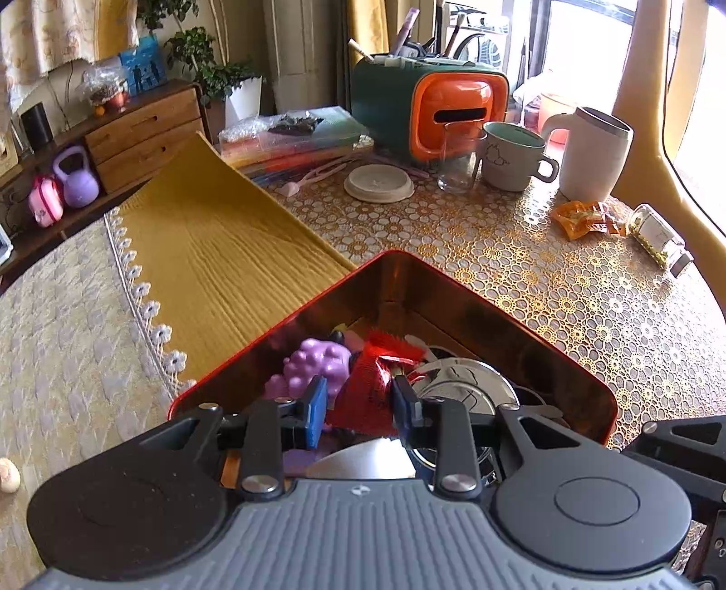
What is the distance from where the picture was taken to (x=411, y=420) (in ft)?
0.325

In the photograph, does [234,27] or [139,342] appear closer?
[139,342]

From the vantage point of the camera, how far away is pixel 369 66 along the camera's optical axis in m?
0.365

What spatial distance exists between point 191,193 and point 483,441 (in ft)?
1.371

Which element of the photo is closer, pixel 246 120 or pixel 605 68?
pixel 246 120

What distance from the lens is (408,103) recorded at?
0.343 meters

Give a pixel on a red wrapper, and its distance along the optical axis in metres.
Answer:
(367, 385), 0.138 metres

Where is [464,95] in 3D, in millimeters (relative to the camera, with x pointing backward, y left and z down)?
(-360, -134, -264)

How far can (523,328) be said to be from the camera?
0.183 metres

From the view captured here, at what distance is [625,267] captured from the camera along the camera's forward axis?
311 mm

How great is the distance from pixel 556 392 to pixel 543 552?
0.175 metres

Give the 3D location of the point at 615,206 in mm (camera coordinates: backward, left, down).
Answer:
(-393, -389, -146)

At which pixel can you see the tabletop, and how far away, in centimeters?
[544,290], 28.8 centimeters

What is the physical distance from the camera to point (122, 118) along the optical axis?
940mm

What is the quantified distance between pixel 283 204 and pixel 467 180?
0.746 feet

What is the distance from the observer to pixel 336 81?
1337mm

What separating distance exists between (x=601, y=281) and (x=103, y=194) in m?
1.603

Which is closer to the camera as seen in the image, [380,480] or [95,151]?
[380,480]

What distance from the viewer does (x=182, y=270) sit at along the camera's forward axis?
0.997 feet
